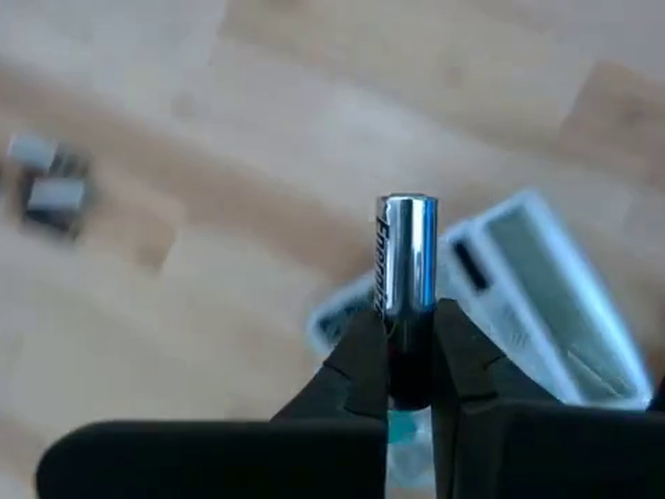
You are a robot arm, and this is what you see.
Tell me if the surface at 33,473 is beyond 100 mm from the camera. Return a boolean.
Answer:
True
Which one is closer to the lens, the surface at 398,99 or the surface at 355,349, in this image?
Answer:
Looks like the surface at 355,349.
Of the two, the surface at 575,326 and the surface at 320,171, which is closest to the camera?
Answer:
The surface at 575,326 is in front.
Tell me the distance from the camera to the surface at 344,29. [mm]
Answer:
Maybe 270 mm.
